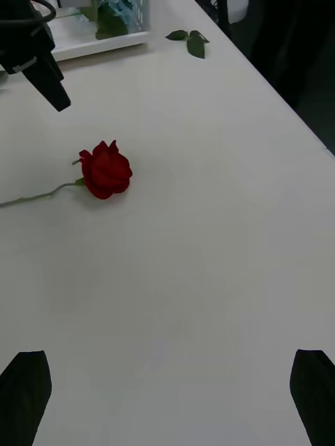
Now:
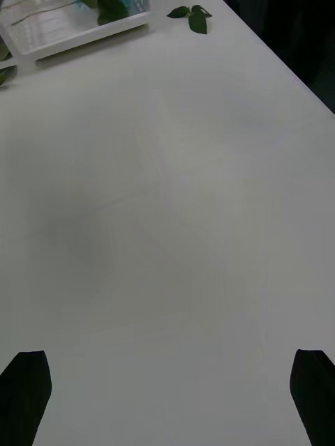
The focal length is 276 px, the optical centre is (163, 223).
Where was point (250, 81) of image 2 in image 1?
[246, 107]
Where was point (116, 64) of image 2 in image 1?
[113, 79]
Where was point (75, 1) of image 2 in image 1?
[75, 14]
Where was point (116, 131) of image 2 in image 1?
hidden
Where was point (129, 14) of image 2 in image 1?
[128, 31]
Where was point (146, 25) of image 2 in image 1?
[145, 44]
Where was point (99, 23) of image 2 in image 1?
[97, 37]
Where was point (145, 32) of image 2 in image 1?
[143, 50]
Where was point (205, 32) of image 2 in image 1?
[203, 57]
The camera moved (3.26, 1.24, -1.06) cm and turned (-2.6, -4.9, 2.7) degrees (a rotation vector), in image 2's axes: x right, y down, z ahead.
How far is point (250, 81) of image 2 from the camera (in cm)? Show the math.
Match in image 1: (246, 107)
Lens distortion: small
With the camera's turn undone = (246, 107) rotated by (2.6, 4.9, -2.7) degrees = (268, 84)
Parallax in x = 268 − 250 = 18 px
Pixels from centre = 268 − 163 = 105 px
Depth = (focal length × move right − pixels from centre × move ahead) / parallax = (276 × 3.26 − 105 × (-1.06)) / 18 = (899.76 − (-111.3)) / 18 = 1011.06 / 18 = 56.2 cm
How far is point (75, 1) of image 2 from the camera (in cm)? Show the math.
Match in image 1: (75, 14)
Lens distortion: too large to triangulate
Estimated depth ≈ 76.7 cm
